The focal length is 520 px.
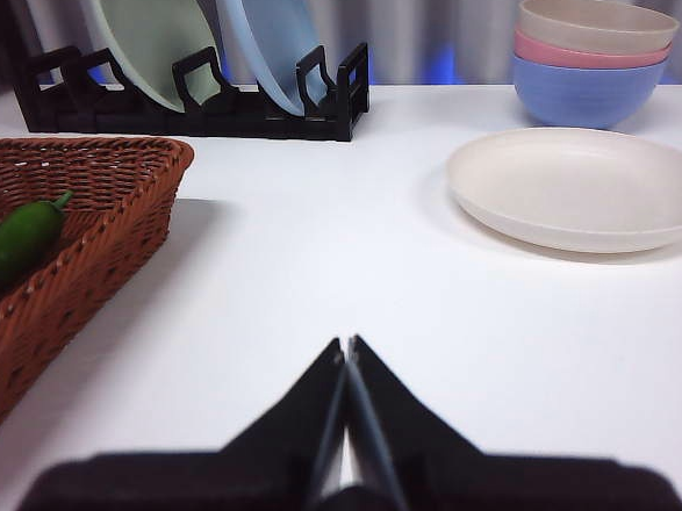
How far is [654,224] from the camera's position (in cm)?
38.1

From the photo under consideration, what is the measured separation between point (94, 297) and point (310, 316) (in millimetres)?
132

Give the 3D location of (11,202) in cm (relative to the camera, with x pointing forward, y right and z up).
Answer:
(42.7, -26.6, 4.3)

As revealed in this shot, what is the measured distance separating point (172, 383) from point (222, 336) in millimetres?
41

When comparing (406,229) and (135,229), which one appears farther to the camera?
(406,229)

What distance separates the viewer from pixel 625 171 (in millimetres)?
453

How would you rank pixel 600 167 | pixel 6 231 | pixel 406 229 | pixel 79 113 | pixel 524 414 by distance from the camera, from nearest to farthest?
pixel 524 414 → pixel 6 231 → pixel 406 229 → pixel 600 167 → pixel 79 113

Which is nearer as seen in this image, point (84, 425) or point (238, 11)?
point (84, 425)

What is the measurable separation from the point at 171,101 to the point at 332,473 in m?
0.570

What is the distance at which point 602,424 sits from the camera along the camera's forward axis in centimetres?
24.5

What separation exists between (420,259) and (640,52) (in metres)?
0.300

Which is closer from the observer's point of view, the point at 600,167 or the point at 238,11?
the point at 600,167

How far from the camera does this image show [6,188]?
0.426m

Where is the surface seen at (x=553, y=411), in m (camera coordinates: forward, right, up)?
(0.252, 0.102, -0.075)

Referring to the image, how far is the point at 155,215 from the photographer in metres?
0.365

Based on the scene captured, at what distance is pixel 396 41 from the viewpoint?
0.735 metres

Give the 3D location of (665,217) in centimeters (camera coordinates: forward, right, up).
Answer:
(38.6, 24.0, 2.8)

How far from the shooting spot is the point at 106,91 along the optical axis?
693 mm

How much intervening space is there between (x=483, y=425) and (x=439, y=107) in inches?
19.59

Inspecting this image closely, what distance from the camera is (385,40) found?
73.8 centimetres

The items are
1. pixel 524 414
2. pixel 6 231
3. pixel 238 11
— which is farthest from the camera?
pixel 238 11

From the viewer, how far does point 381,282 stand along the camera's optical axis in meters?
0.348

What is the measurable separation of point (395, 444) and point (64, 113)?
683mm
